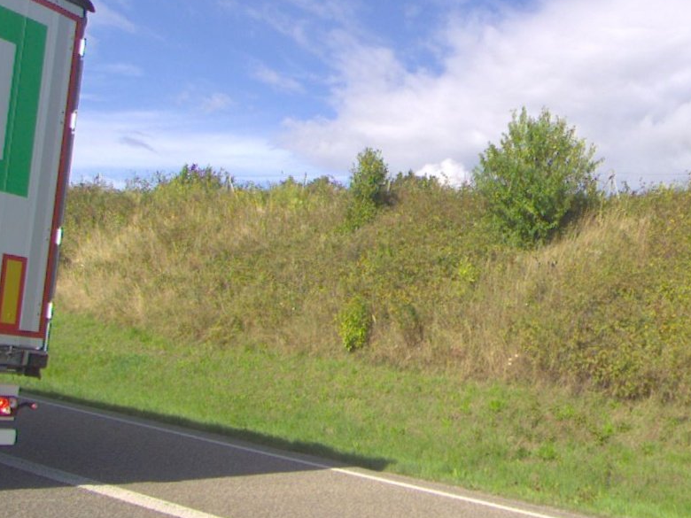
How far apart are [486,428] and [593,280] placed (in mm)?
4381

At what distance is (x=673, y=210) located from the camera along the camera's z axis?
2215 cm

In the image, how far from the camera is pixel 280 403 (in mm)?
18544

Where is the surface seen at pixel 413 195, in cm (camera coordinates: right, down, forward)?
(219, -191, 2791)

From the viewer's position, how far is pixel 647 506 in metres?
12.2

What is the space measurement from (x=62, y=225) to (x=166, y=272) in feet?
65.8

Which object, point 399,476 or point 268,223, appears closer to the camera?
point 399,476

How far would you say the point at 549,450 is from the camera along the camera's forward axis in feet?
47.2

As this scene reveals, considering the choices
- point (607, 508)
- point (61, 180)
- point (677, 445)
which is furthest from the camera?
point (677, 445)

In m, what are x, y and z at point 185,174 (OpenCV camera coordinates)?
(-7.12, -3.57, 42.69)

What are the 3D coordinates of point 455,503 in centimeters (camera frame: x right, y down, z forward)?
(120, 259, 941)

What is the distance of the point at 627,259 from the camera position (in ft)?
59.0

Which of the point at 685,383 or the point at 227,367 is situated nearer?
the point at 685,383

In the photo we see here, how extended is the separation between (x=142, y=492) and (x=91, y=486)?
1.47 feet

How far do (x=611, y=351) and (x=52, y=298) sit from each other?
1096 cm

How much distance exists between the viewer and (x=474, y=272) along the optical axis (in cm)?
2209

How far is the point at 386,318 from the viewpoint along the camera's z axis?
65.9 ft

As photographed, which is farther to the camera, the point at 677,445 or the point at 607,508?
the point at 677,445

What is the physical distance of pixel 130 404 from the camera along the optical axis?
16999 millimetres

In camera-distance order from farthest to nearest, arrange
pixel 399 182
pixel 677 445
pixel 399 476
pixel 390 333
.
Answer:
pixel 399 182
pixel 390 333
pixel 677 445
pixel 399 476

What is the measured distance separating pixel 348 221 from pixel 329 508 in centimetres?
1919

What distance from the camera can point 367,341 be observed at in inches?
805

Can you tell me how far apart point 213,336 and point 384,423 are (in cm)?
734
